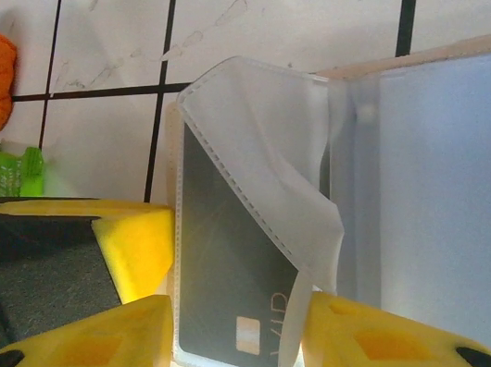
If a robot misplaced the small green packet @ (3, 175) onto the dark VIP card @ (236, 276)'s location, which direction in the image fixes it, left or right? left
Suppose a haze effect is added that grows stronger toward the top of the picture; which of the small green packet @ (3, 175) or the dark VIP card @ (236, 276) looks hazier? the small green packet
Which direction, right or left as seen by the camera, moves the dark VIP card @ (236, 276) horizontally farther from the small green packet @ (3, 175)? right
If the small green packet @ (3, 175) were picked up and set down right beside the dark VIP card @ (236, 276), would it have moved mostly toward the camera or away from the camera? toward the camera
